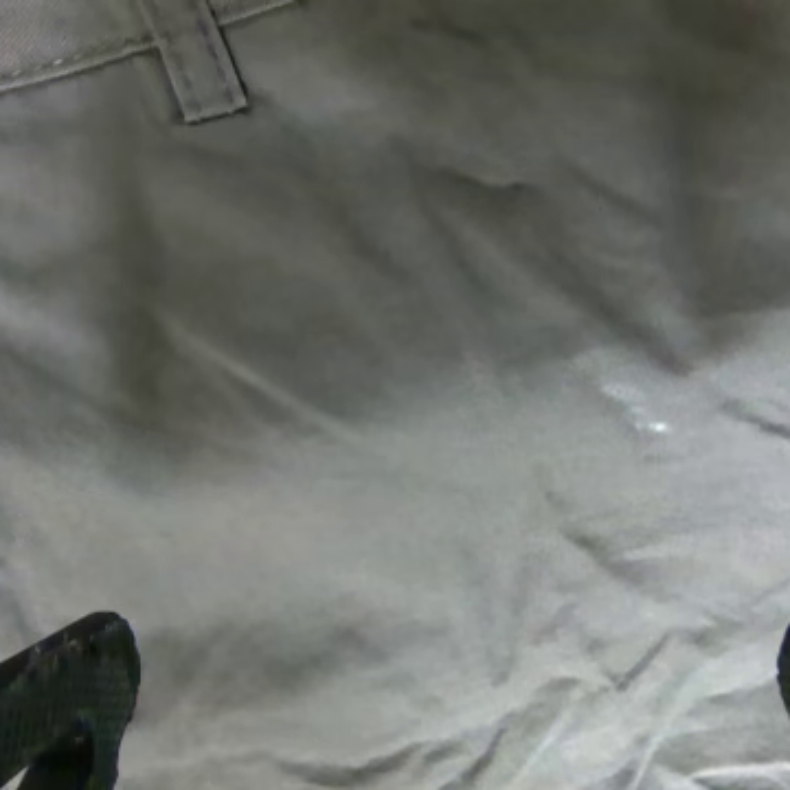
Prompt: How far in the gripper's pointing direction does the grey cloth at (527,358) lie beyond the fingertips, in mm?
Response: 67 mm in the pointing direction.

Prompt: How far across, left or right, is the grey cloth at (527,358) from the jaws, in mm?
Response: I'd say 14 mm right.

